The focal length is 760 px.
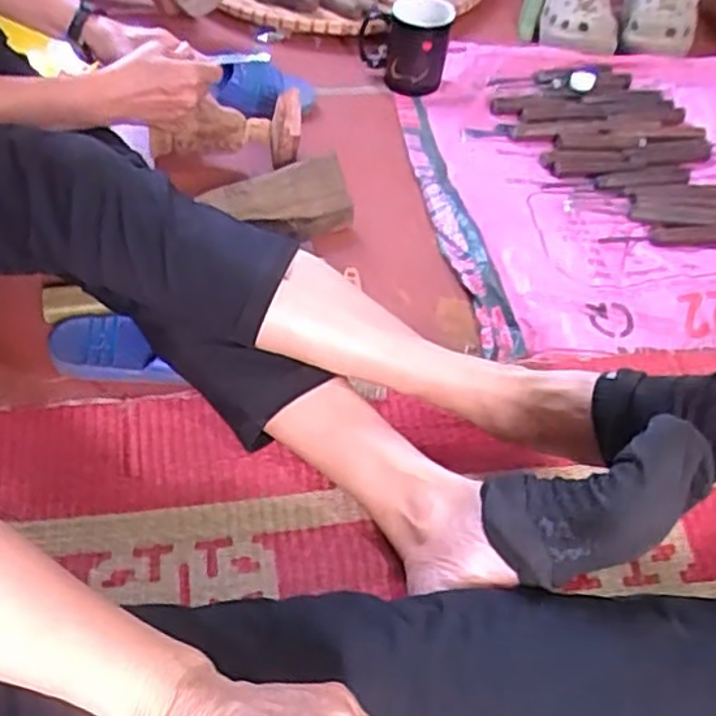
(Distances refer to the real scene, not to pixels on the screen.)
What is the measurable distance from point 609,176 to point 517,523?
22.74 inches

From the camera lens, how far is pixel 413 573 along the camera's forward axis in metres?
0.559

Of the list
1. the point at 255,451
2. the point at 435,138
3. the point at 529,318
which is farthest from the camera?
the point at 435,138

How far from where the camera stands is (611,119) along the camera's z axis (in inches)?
40.59

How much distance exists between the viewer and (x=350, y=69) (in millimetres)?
1095

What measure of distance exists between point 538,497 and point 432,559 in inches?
3.56

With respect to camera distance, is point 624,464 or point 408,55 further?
point 408,55

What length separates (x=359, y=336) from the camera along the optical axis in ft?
2.007

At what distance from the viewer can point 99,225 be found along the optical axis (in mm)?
570

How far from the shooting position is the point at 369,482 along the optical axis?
590 millimetres

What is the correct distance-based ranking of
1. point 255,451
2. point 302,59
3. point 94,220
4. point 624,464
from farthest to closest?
point 302,59 > point 255,451 > point 94,220 > point 624,464

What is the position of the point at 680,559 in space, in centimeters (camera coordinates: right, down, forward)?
(25.0, 16.0, 61.4)

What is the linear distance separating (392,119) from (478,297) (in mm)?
318

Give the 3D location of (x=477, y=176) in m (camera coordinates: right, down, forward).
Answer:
(0.136, -0.211, 0.951)

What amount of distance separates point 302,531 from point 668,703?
27.8 centimetres

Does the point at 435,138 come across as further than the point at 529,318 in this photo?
Yes

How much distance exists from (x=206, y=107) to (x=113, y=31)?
12.1 centimetres

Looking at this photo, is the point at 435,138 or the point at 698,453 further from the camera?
the point at 435,138

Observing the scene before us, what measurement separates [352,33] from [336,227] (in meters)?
0.383

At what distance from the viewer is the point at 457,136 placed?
3.266 ft

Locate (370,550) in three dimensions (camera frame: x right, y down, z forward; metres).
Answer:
(0.009, 0.153, 0.597)

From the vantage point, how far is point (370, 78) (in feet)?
3.558

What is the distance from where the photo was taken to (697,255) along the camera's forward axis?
87.4cm
